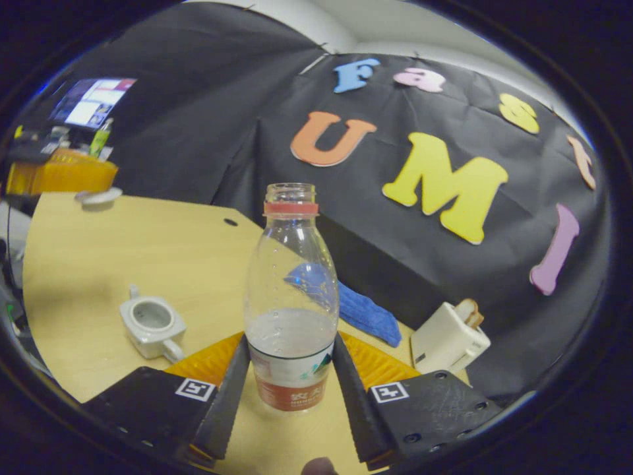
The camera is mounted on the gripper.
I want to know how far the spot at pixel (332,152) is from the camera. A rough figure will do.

Roughly 796 mm from the viewpoint.

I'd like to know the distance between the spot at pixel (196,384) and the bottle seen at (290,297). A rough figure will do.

It comes to 71 mm.

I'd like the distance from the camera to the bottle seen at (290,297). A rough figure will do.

Roughly 106 mm.

